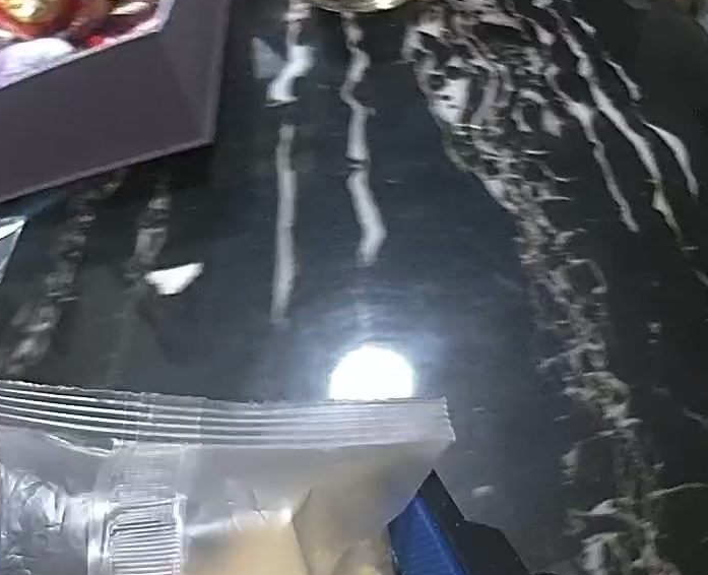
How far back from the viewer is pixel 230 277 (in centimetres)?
20.7

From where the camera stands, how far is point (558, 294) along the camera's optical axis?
179mm

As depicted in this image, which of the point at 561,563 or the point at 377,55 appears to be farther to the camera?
the point at 377,55

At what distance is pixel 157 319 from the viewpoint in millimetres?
200

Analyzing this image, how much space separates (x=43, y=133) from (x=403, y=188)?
157mm

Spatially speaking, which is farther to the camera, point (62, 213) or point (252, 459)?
point (62, 213)

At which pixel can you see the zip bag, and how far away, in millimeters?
(219,560), 80 millimeters

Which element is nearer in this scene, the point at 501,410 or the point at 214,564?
the point at 214,564

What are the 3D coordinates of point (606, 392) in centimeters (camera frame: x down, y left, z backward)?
(2.7, -6.9, -15.7)

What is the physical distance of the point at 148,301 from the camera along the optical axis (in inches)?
8.14

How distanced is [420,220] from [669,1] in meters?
0.21

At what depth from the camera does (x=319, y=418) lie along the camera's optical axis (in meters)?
0.11

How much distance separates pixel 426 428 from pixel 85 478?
2.32 inches

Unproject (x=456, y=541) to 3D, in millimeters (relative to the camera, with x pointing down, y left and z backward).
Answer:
(38, -17, -88)

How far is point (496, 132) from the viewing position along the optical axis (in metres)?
0.23

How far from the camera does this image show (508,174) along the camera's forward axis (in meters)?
0.21

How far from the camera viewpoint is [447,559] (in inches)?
3.36

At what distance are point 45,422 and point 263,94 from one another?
0.692ft
